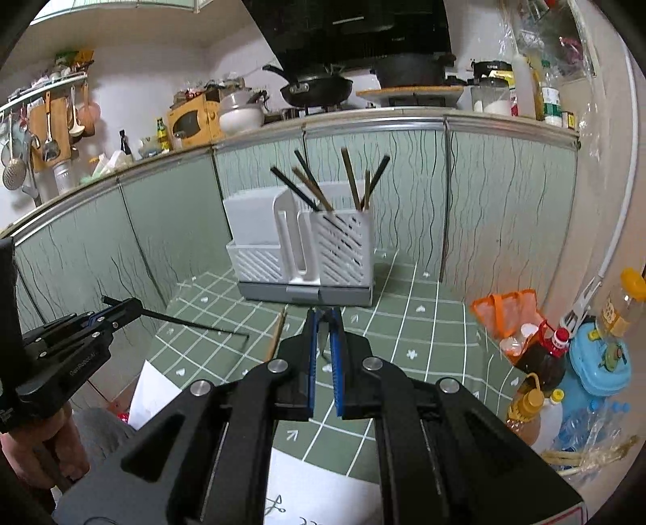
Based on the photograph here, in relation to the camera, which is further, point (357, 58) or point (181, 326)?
point (357, 58)

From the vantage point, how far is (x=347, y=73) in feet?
3.39

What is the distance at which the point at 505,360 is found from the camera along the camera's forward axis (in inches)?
10.10

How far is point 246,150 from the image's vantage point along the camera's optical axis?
2.798 feet

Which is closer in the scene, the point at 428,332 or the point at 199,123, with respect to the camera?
the point at 428,332

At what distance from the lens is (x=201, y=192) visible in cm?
92.1

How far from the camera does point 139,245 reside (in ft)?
2.27

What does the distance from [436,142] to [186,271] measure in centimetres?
99.0

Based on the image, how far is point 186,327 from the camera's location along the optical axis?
385 millimetres

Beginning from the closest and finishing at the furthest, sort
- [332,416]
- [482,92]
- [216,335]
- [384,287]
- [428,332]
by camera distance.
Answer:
[332,416] < [428,332] < [216,335] < [384,287] < [482,92]

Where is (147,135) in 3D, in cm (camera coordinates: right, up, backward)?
(-99.8, 70.5, -104.5)

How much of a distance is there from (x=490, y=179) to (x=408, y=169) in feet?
0.80

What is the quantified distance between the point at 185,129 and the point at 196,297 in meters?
1.12

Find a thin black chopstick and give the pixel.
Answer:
[191,324]

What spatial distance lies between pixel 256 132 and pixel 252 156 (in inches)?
3.79

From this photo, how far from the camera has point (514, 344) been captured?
49.3 centimetres

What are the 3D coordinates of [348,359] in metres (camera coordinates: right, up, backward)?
(0.010, -0.037, -0.086)

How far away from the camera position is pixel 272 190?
0.39m
